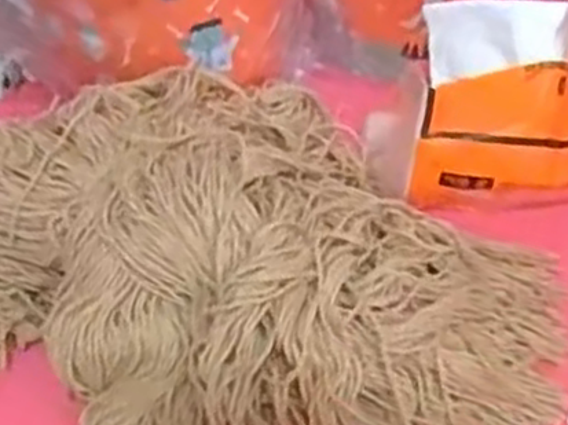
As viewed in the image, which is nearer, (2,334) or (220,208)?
(220,208)

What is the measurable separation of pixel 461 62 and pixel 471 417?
0.19m

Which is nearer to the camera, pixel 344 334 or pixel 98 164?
pixel 344 334

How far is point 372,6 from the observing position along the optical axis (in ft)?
1.95

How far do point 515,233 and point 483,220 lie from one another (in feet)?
0.06

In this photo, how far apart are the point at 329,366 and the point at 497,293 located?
10.2 centimetres

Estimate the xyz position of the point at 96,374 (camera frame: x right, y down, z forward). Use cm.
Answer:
(-8.2, 7.1, 40.9)

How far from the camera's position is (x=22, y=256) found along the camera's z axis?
0.44m

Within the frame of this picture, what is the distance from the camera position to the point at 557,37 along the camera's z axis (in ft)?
1.52

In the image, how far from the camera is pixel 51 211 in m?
0.43

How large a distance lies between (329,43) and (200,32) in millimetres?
128

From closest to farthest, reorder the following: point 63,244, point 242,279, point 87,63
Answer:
point 242,279, point 63,244, point 87,63

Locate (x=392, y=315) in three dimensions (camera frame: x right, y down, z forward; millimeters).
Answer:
(46, 44, 397)

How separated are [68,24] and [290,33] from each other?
136 mm

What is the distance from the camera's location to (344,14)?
604 mm

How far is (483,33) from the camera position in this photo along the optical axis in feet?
1.55

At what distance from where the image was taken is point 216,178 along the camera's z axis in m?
0.40

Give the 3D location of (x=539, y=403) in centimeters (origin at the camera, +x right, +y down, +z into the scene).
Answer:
(11.1, 8.3, 40.1)

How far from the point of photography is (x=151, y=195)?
406 mm

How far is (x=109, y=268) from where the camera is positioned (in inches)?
16.15

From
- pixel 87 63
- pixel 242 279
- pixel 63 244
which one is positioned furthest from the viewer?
pixel 87 63

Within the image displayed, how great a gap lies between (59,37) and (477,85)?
0.747ft
